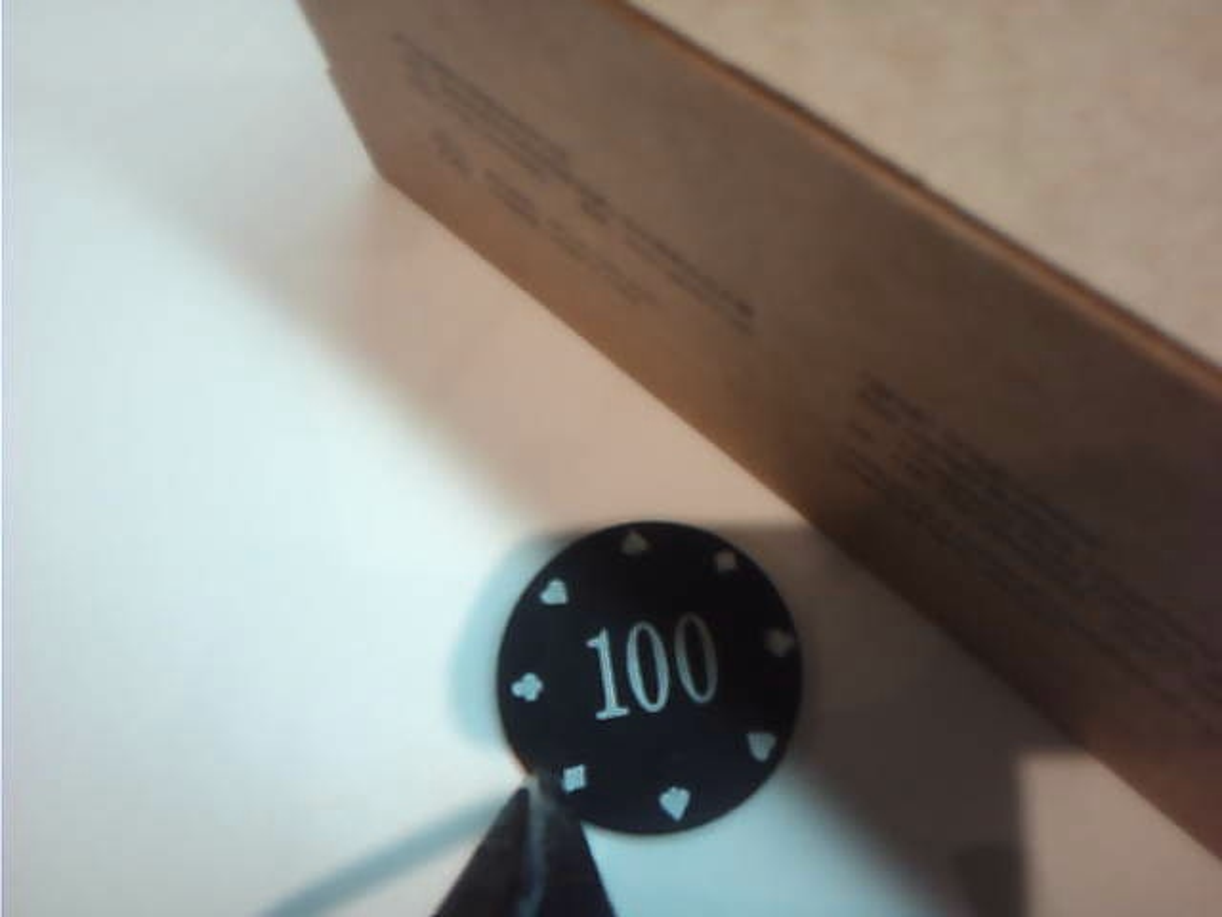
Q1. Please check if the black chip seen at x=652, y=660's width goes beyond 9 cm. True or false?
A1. False.

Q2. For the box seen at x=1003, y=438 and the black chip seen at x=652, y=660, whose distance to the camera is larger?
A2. The black chip.

